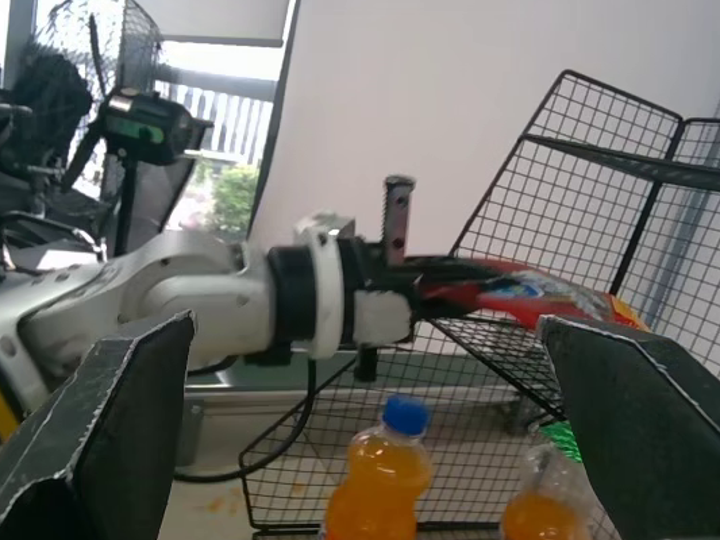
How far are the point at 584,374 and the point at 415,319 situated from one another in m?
0.199

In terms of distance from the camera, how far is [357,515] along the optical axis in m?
0.338

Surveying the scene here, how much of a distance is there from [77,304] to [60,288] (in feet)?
0.059

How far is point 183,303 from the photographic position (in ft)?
0.784

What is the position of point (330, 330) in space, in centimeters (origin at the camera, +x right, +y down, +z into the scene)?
(-1.5, 3.0, 26.9)

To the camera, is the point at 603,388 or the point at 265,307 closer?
the point at 603,388

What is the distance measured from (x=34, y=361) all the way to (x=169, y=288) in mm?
66

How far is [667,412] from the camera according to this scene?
72 millimetres

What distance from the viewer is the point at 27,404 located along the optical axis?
8.58 inches

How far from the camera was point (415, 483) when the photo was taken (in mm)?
334

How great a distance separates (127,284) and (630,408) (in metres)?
0.209

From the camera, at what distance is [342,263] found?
271 mm

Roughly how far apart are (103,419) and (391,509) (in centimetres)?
30.6

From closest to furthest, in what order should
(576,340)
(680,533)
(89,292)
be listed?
(680,533)
(576,340)
(89,292)

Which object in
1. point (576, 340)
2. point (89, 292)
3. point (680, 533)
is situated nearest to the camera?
point (680, 533)

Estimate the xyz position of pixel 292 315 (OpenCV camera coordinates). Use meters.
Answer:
(-0.034, 0.023, 0.263)

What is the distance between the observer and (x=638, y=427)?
77mm

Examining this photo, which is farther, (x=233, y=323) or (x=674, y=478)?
(x=233, y=323)

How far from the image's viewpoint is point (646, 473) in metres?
0.076

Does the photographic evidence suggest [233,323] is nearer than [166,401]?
No

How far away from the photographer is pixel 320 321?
0.876ft

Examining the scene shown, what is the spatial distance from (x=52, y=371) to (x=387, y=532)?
0.737ft

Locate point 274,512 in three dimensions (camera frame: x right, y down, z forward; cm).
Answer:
(-7.0, 20.0, 43.3)
